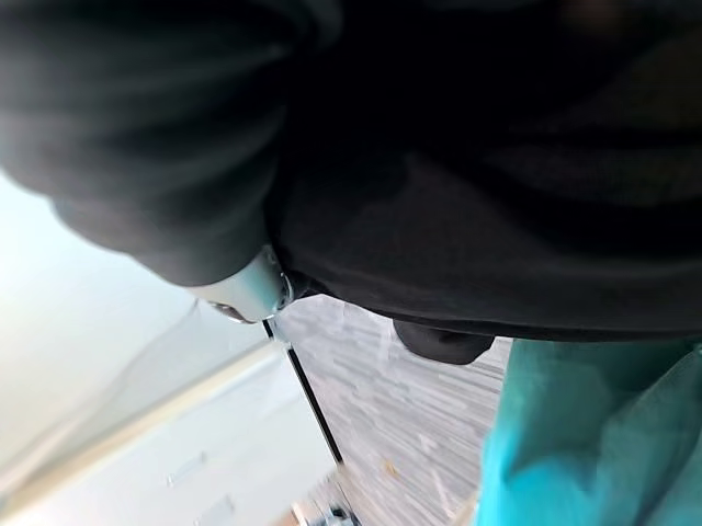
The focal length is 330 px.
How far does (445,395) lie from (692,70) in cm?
117.3

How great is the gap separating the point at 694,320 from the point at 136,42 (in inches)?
6.06

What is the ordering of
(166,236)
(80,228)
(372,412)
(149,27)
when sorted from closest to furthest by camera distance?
(149,27) < (80,228) < (166,236) < (372,412)

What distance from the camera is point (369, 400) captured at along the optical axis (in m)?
1.61

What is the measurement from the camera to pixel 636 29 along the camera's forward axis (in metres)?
0.08

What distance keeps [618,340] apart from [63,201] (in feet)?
0.52

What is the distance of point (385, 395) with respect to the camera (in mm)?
1453

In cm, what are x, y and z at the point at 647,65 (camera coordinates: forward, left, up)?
(7.8, -7.4, 5.1)

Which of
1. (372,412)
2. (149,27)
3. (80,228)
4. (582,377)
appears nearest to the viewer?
(149,27)

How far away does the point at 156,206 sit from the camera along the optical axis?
0.06m

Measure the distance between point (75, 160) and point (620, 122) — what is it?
0.397 feet

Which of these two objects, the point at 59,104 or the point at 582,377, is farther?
the point at 582,377

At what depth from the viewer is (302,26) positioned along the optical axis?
62 mm

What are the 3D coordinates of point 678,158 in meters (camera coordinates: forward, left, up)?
(0.081, -0.084, 0.030)

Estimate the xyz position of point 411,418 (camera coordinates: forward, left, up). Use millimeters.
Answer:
(1350, -284, -580)

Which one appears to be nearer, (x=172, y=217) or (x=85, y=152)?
(x=85, y=152)

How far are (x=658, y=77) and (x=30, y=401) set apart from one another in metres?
2.32

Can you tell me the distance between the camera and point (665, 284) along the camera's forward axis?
0.09 meters

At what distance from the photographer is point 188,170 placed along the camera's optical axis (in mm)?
65

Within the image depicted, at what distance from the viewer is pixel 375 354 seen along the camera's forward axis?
1.41 m

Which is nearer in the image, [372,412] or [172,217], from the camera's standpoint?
[172,217]

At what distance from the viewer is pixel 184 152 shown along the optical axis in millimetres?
62

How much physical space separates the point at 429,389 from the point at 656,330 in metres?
1.17
